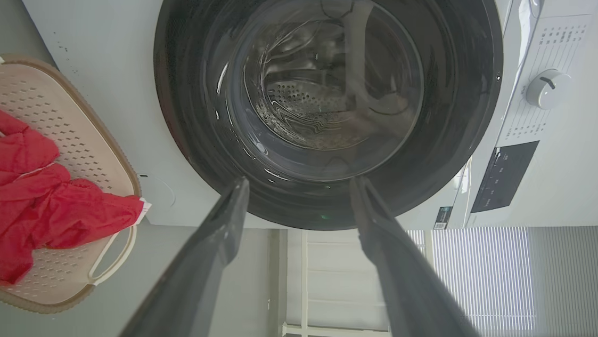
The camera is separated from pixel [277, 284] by 1.92 metres.
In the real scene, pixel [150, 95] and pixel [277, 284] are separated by 1.77 metres, point to point.
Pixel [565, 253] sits 1.69 metres from the camera.
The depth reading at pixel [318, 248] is 2.12 metres.
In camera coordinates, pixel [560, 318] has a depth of 1.69 metres.
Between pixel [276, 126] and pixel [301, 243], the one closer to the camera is pixel [276, 126].
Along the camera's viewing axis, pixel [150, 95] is 0.45 metres out.
